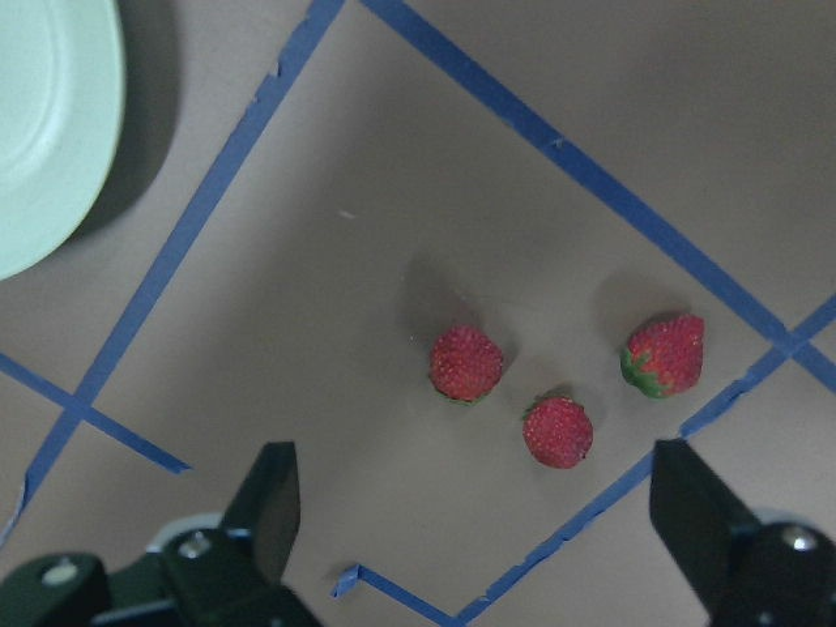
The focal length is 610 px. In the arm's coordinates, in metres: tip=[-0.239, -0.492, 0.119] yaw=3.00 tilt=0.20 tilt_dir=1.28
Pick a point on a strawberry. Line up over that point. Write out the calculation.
Strawberry: at (662, 353)
Where the gripper would land: (466, 296)
Error right in the picture ≈ 0.078 m
Error up in the picture ≈ -0.016 m
Picture right, in the arm's axes = (cos(yaw), sin(yaw)) = (cos(3.00), sin(3.00)) = (-0.990, 0.141)
Picture up, in the arm's axes = (-sin(yaw), cos(yaw)) = (-0.141, -0.990)
Move = error right × picture right + error up × picture up = 0.078 × (-0.990, 0.141) + (-0.016) × (-0.141, -0.990) = (-0.075, 0.027) m
Goal = tip + move = (-0.239, -0.492) + (-0.075, 0.027) = (-0.314, -0.465) m
Distance to move = √((-0.075)² + 0.027²) = 0.080 m
Lined up before moving (within 0.02 m)? 0.080 ≥ 0.02, so no
